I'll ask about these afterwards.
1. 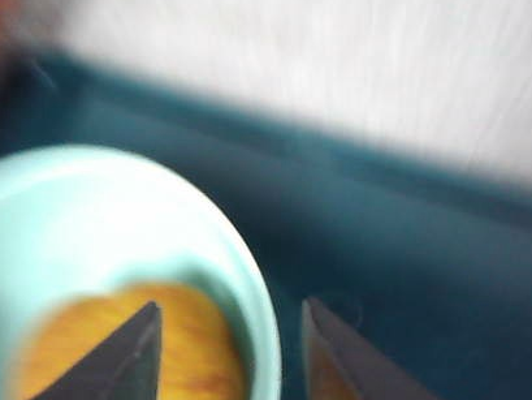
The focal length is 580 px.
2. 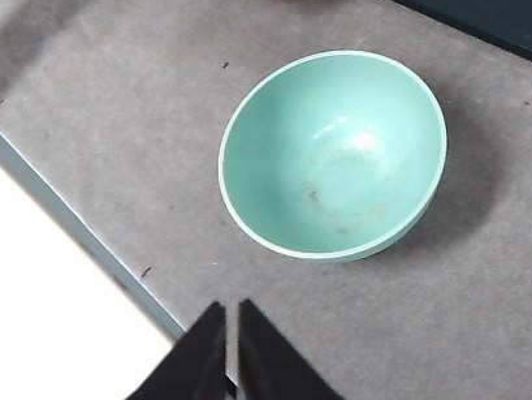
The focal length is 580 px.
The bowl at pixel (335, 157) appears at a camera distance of 14.4 in.
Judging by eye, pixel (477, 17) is 14.3 in from the camera.
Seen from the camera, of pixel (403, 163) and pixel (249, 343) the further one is pixel (403, 163).
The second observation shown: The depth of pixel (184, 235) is 15.0 in.
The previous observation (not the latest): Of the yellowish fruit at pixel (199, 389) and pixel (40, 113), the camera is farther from pixel (40, 113).
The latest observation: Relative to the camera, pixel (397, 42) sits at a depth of 15.1 in.
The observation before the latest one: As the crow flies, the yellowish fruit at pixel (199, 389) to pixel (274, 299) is 2.1 in.
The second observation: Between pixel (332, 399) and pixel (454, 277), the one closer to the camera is pixel (332, 399).
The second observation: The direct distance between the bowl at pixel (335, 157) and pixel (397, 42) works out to 3.4 in.
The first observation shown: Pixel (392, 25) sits 9.3 in from the camera.
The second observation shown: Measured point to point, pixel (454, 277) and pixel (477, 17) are 6.3 in apart.
